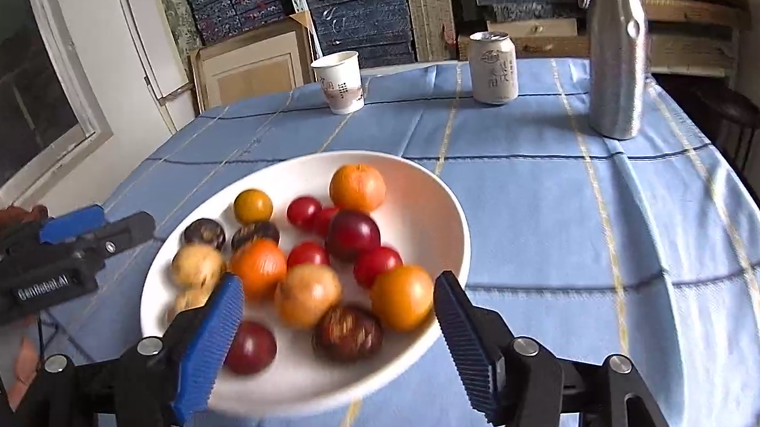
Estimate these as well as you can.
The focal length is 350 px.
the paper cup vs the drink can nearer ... The drink can
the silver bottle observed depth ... 25 centimeters
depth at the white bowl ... 27 centimeters
